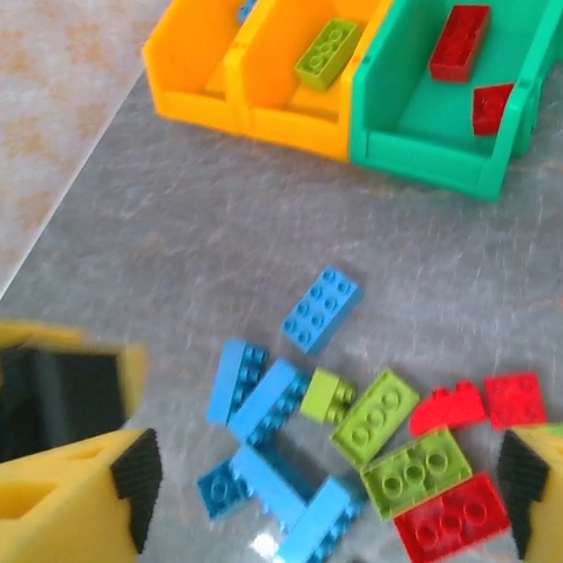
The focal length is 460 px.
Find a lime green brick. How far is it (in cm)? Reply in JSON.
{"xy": [329, 53], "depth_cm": 42.7}
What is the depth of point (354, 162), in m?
0.368
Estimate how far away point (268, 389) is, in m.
0.330
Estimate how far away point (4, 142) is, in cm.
54.7
